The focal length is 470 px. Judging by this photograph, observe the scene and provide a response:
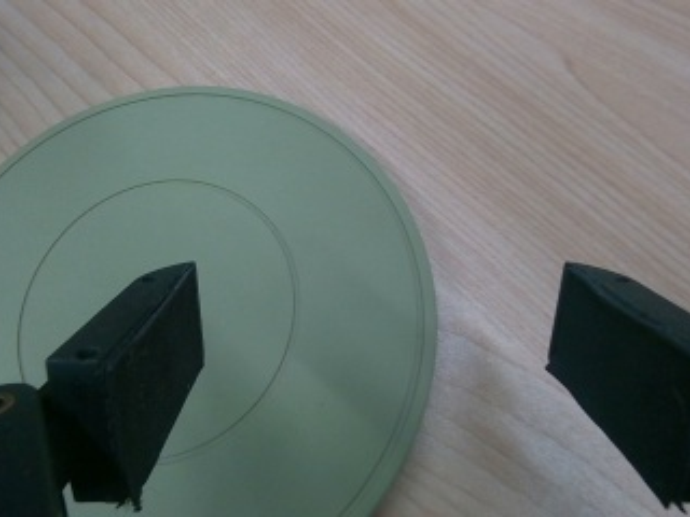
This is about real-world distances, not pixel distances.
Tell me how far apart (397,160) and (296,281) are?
0.06m

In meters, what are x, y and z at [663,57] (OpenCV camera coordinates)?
(0.114, -0.072, 0.169)

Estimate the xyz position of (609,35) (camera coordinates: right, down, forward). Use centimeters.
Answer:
(9.7, -8.2, 17.3)

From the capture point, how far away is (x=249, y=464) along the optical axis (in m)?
0.12

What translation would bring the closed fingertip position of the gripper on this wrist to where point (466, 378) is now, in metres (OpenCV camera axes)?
(0.029, 0.027, 0.025)

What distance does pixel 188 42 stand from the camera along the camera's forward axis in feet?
0.61

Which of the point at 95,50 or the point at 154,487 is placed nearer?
the point at 154,487

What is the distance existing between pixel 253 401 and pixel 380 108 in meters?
0.11

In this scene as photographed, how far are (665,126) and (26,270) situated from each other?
214 millimetres

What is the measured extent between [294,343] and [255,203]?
0.152 feet

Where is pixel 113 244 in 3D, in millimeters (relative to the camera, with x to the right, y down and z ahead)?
(-73, -4, 145)

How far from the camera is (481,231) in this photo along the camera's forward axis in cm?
15.2

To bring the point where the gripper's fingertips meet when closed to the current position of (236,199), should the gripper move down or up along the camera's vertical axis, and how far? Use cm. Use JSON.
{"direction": "up", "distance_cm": 2.7}

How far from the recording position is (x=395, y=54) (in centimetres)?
17.7

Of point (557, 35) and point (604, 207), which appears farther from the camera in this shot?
point (557, 35)

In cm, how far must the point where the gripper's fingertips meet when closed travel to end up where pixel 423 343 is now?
3.0

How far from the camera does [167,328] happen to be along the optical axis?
7.7 centimetres

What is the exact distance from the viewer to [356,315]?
0.444 feet

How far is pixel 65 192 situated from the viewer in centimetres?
15.0

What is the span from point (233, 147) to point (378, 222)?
0.06 metres

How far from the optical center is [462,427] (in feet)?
0.44

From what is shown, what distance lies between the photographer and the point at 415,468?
0.430ft

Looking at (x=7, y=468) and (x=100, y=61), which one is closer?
(x=7, y=468)

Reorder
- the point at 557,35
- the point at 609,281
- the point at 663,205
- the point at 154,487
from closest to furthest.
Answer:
the point at 609,281, the point at 154,487, the point at 663,205, the point at 557,35

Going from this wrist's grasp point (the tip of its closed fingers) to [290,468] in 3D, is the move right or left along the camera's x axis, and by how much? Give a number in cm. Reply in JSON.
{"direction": "left", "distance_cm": 2.2}

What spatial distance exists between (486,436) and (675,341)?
0.251ft

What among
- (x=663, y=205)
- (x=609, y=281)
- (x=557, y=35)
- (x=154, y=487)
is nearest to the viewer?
(x=609, y=281)
